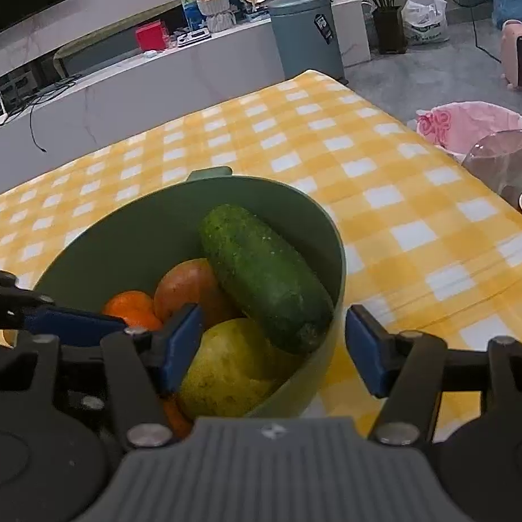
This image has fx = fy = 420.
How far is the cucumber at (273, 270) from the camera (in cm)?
18.6
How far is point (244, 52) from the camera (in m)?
1.730
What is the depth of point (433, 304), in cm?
26.1
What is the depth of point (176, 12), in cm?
181.3
